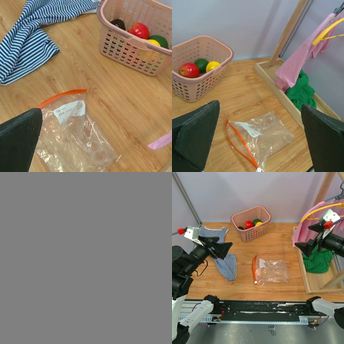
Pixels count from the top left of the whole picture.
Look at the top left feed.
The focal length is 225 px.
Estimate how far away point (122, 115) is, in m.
0.698
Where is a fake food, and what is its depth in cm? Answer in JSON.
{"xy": [137, 29], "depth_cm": 78.5}
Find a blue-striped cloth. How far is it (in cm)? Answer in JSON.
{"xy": [32, 34], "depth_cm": 72.5}
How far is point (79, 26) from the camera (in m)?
0.837
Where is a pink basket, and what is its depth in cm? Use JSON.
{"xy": [130, 55], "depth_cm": 72.4}
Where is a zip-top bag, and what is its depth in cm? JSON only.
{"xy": [75, 146], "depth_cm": 60.4}
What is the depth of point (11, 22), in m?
0.779
